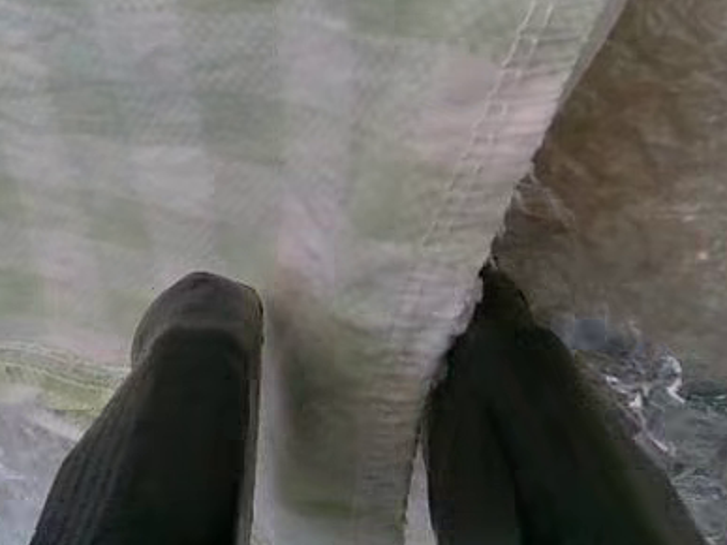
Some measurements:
measured depth of point [718, 243]:
85 millimeters
viewer distance to point [399, 497]:
99 millimeters
point [57, 391] depth value:
146 millimeters
point [399, 497] / point [254, 237] distance:
38 millimeters
distance to point [34, 414] minus distance to point [510, 256]:
65 millimeters
3D distance between point [510, 256] and point [57, 391]:
98 millimeters
point [254, 237] distance from lens:
100 millimeters
depth at point [265, 106]:
90 millimeters
